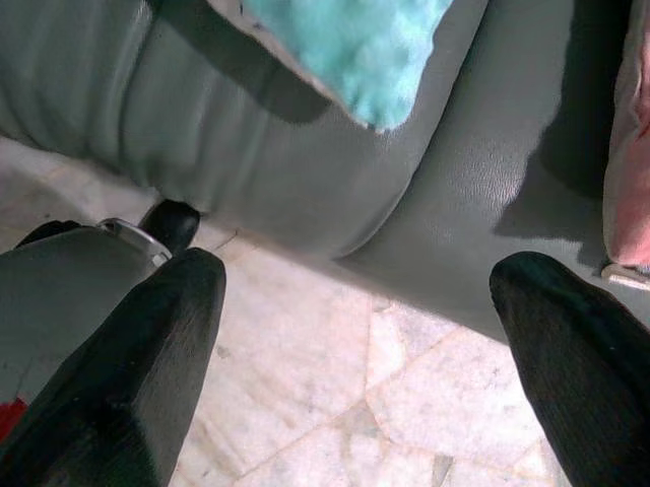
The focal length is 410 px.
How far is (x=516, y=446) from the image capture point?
76.5 centimetres

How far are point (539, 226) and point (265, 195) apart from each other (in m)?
0.162

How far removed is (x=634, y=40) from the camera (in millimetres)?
223

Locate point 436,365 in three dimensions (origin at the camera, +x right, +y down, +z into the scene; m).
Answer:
(0.187, 0.216, 0.711)

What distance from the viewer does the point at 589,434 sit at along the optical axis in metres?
0.067

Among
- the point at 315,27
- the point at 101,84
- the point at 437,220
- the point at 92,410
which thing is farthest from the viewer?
the point at 437,220

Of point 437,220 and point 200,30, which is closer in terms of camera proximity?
point 200,30

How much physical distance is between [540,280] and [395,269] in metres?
0.183

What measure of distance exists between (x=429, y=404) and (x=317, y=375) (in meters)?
0.205

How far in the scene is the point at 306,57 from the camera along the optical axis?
15.3cm

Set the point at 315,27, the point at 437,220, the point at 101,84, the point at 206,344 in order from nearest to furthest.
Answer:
1. the point at 206,344
2. the point at 315,27
3. the point at 101,84
4. the point at 437,220

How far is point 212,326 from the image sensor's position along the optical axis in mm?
93

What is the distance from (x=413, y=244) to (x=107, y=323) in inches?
8.03

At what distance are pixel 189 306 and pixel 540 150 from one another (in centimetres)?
22.9

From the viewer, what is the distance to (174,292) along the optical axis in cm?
7.6

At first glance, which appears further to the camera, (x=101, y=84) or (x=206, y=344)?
(x=101, y=84)

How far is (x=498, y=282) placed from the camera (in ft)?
0.328

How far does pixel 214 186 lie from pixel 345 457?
63.1 cm

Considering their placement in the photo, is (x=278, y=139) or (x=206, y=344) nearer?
(x=206, y=344)

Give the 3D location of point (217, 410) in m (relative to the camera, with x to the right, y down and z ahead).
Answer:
(-0.176, 0.274, 0.664)

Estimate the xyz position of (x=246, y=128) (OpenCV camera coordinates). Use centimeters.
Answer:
(-4.0, -5.6, 20.5)

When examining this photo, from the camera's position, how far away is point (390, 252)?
0.850 ft

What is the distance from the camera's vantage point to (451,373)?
28.37 inches
